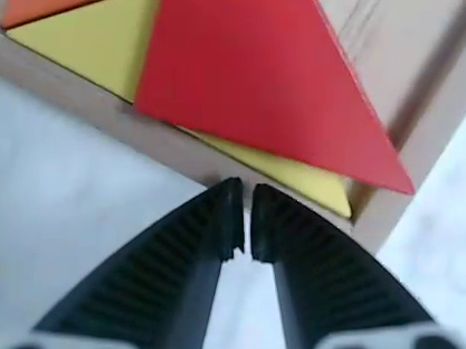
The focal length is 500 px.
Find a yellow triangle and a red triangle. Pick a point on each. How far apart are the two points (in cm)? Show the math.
Yellow triangle: pixel (98, 39), depth ≈ 12.9 cm
Red triangle: pixel (246, 67), depth ≈ 12.3 cm
Difference across the image ≈ 3.9 cm
Depth difference = 12.9 − 12.3 = 0.6 cm
Total distance = √(difference across the image² + depth difference²) = √(3.9² + 0.6²) = 3.9 cm
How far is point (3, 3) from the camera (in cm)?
12.8
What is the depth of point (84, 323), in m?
0.08
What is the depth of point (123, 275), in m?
0.10
